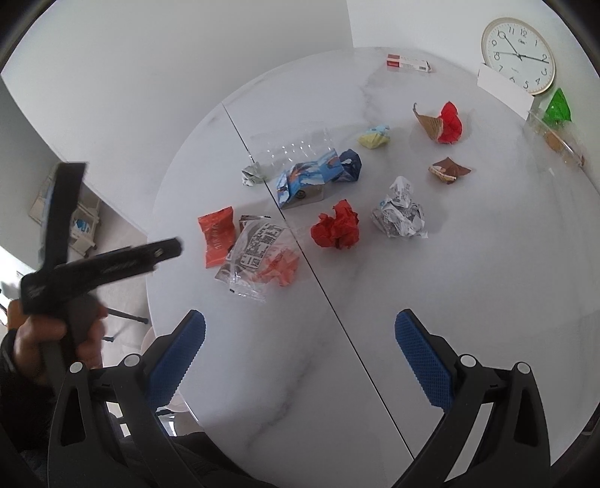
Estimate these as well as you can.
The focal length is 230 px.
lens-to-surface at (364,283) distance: 23.9 centimeters.
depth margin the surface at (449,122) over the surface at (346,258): 4.5 centimeters.
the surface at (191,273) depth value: 29.1 centimeters.
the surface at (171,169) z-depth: 42.6 centimeters.
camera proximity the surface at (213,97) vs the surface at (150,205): The surface at (213,97).
